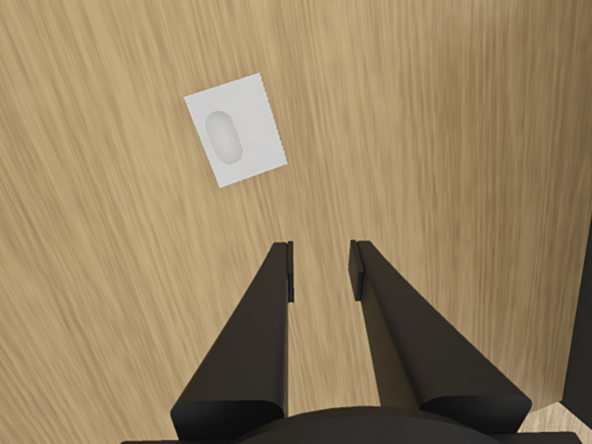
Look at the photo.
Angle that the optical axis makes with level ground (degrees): 66
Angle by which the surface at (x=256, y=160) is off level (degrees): 0
